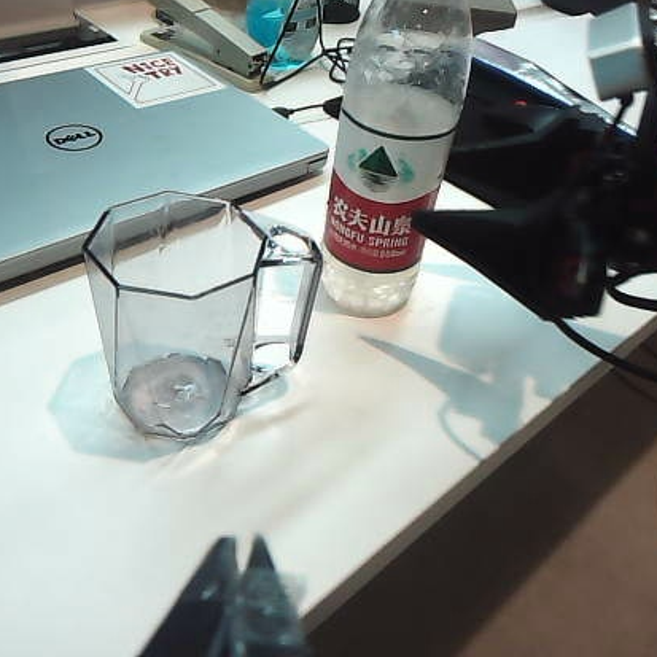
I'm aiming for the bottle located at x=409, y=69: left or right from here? Right.
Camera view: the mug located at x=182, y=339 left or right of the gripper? Left.
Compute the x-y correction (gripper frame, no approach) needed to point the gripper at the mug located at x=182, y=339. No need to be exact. 0.05 meters left, 0.09 meters down.
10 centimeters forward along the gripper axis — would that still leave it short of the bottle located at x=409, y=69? Yes.
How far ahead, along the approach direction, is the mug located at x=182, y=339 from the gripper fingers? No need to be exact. Around 0.19 meters.
